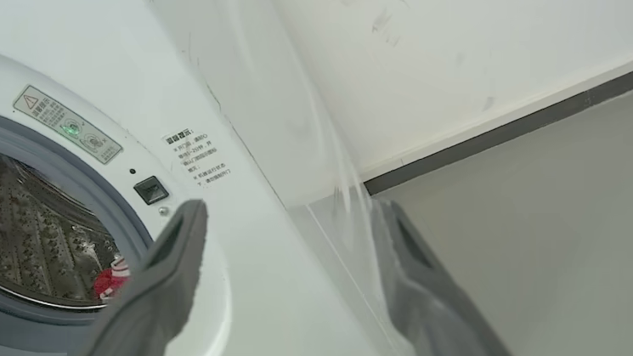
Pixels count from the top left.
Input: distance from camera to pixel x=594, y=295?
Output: Roughly 24.3 in.
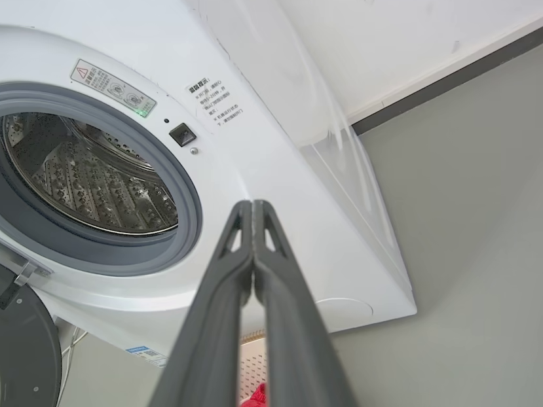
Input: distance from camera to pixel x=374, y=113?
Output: Roughly 37.7 in.
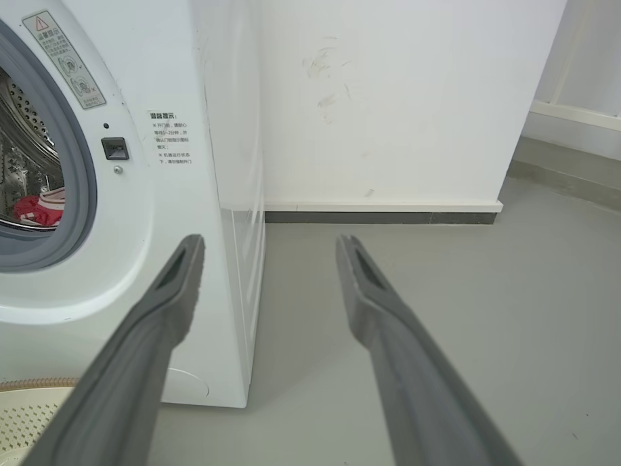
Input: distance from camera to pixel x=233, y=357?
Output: Roughly 18.8 in.
